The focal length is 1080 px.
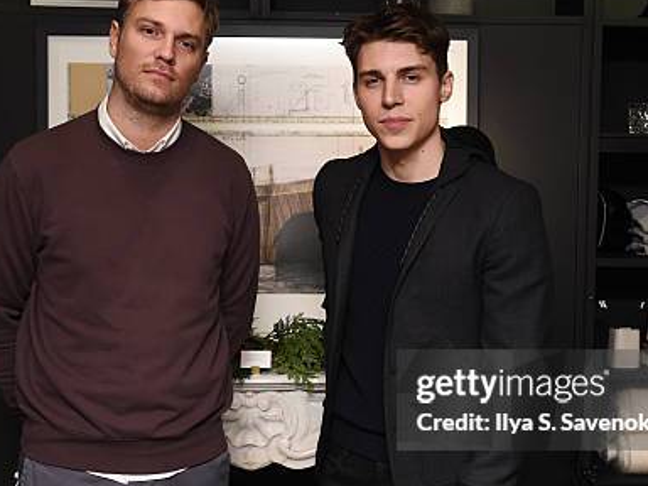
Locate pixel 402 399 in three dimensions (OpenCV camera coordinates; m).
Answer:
(0.14, 0.28, 1.94)

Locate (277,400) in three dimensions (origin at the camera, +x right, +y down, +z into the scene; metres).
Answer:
(-0.13, 0.43, 2.91)

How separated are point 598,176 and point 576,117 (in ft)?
0.85

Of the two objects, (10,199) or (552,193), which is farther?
(552,193)

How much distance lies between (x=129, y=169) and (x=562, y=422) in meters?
1.71

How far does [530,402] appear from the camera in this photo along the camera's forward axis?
282 cm

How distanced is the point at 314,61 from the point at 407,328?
1.37 meters

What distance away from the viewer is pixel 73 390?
7.00 feet

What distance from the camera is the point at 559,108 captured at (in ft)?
10.2

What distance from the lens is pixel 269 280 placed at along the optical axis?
3156 mm

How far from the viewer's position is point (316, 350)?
2.96 metres

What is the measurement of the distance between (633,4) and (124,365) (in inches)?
86.6

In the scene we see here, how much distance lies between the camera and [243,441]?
2889mm

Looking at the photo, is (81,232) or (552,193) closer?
(81,232)

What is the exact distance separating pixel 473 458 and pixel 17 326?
101cm

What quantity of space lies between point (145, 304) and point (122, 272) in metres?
0.08

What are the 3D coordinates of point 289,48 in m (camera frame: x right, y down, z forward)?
(-0.10, -0.56, 3.11)

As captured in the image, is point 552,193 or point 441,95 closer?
point 441,95

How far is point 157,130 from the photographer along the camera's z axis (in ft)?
7.38

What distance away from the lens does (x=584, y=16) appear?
3083 mm

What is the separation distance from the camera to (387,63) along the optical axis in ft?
6.57
